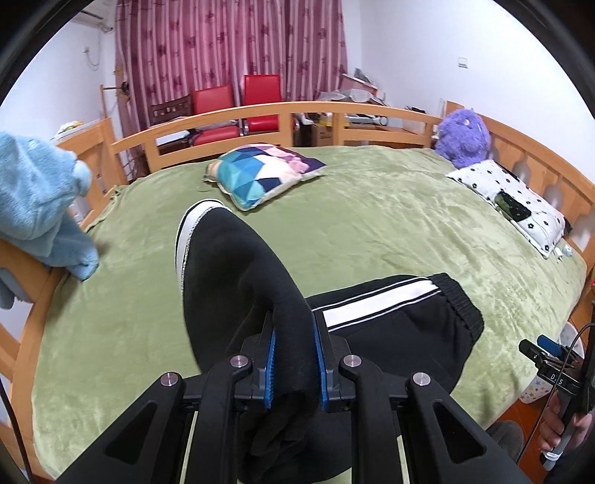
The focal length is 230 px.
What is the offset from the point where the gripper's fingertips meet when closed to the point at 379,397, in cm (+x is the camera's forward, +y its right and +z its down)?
(-7.4, 2.6, 0.7)

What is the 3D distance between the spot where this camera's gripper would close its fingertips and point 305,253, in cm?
37.8

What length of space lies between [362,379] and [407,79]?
87.50 inches

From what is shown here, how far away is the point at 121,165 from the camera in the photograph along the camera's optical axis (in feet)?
2.76

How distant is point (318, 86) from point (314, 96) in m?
0.14

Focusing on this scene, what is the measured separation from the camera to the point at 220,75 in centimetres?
156.5

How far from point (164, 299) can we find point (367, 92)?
2232 millimetres

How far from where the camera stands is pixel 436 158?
107.2 cm

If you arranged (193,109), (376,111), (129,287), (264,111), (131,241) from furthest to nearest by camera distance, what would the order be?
(193,109), (376,111), (264,111), (131,241), (129,287)

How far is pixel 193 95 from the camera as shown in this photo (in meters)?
1.59

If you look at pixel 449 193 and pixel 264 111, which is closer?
pixel 449 193

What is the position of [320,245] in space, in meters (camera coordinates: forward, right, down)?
(0.525, 0.062, -0.031)

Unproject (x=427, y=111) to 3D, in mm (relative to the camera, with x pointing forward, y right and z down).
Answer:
(1269, 1036, -1143)

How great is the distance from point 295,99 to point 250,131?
864 mm

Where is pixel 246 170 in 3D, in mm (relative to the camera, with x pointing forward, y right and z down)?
(656, -145, -272)

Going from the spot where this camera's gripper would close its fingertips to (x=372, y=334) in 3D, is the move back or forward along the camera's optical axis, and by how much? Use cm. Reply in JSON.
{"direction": "forward", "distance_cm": 19.3}

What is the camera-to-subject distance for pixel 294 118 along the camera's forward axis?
1672 mm

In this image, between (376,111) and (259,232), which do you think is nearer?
(259,232)

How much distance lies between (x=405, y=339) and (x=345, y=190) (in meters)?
0.55

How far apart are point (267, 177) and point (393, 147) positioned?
94.4cm

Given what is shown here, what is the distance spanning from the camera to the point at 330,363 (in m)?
0.07

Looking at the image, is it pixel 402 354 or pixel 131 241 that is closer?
pixel 402 354

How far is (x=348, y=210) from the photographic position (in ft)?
2.09

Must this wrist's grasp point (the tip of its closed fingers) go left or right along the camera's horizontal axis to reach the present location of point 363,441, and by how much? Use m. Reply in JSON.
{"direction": "right", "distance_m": 0.018}

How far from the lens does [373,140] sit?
3.621 ft

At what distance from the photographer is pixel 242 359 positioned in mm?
75

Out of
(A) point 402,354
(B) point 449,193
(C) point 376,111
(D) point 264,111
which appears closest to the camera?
(A) point 402,354
